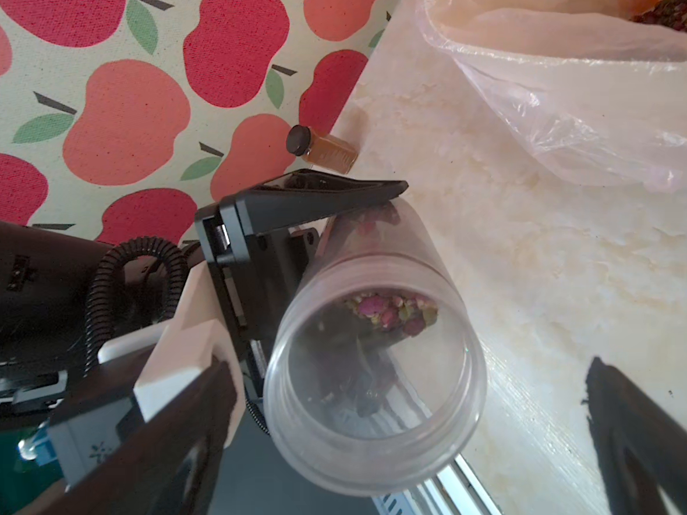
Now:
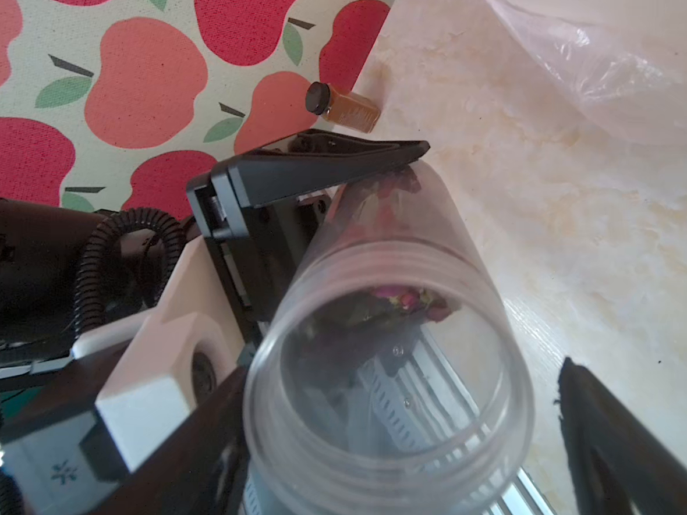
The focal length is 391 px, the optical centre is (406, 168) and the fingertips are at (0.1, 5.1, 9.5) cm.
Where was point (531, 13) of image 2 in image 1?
[494, 78]
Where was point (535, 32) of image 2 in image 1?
[497, 93]
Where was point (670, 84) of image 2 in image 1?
[599, 138]
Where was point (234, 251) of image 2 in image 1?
[235, 274]
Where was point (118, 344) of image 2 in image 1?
[140, 349]
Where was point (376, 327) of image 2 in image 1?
[357, 345]
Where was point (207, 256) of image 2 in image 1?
[210, 280]
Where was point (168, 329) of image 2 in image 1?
[189, 333]
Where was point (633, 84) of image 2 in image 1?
[572, 137]
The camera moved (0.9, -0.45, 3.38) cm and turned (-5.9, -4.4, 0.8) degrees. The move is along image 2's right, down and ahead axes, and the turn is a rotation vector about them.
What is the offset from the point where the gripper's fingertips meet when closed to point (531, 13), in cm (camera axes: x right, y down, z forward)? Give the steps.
Same point in image 1: (494, 78)
Lens distortion: small, but non-square pixels can throw off triangulation
Estimated depth ~ 17.1 cm
Right of the camera ~ 5.4 cm
Down from the camera ~ -6.3 cm
From the fingertips = (right, down, depth) - fingertips = (5.4, -6.3, 17.1) - (0.1, 5.1, 9.5) = (5.3, -11.4, 7.6) cm
Between the fingers? no
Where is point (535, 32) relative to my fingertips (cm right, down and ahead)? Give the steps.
Same point in image 1: (497, 93)
Lens distortion: small, but non-square pixels can throw off triangulation
Estimated depth ~ 18.0 cm
Right of the camera ~ 5.9 cm
Down from the camera ~ -5.8 cm
From the fingertips = (right, down, depth) - fingertips = (5.9, -5.8, 18.0) - (0.1, 5.1, 9.5) = (5.8, -10.9, 8.5) cm
Between the fingers? no
